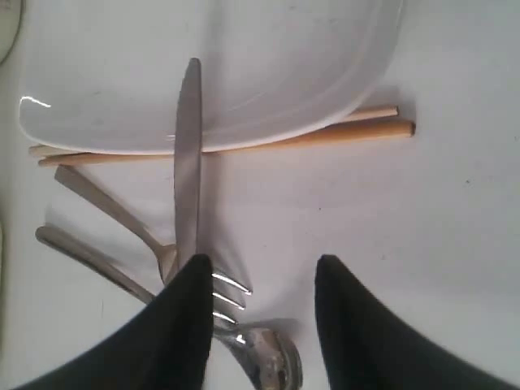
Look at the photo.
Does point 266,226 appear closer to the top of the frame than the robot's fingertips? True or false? True.
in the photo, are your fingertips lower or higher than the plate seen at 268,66 Lower.
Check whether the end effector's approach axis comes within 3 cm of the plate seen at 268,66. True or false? False.
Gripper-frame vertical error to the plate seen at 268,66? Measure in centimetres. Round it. 5 cm up.
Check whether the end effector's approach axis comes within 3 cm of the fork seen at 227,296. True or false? False.
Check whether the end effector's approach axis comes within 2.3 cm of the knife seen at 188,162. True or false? False.
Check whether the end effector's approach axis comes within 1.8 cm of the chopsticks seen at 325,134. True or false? False.
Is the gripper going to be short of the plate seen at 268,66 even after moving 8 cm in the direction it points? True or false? True.
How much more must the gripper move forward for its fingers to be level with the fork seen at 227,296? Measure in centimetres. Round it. 6 cm.
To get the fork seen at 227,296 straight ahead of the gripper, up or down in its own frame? Down.
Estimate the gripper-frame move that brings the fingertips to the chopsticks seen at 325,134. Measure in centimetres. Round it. 3 cm right, 3 cm up, 7 cm forward.
